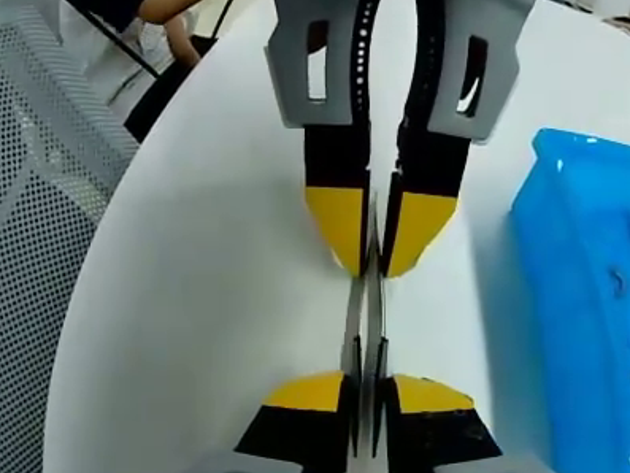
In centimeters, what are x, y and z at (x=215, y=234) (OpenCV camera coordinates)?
(-5.1, -0.1, 16.7)

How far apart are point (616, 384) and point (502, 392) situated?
54 mm

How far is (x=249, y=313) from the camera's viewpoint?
0.143m

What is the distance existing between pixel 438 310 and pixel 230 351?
9.2cm

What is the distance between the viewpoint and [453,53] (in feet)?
0.279

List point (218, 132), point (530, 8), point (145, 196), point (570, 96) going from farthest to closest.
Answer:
point (570, 96), point (218, 132), point (145, 196), point (530, 8)

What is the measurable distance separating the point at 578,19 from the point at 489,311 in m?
0.670

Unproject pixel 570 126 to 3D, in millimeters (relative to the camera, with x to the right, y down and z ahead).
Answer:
(206, -92, 206)

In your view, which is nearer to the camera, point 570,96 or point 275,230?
point 275,230

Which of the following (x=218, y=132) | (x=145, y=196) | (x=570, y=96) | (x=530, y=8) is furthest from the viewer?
(x=570, y=96)

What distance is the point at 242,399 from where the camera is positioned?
0.123 m

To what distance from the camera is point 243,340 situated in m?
0.137

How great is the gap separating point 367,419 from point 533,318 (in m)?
0.090

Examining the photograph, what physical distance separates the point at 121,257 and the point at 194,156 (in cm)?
7.8

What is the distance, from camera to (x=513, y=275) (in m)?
0.143

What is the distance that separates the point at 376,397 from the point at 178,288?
102 mm

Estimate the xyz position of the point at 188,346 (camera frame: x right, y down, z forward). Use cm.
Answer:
(-5.7, 4.8, 13.6)

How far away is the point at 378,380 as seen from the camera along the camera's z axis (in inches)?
4.69

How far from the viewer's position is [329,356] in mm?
131

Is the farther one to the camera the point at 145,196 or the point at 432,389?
the point at 145,196

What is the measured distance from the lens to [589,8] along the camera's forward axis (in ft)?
7.912

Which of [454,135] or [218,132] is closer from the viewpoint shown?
[454,135]

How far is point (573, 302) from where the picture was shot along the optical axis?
98mm
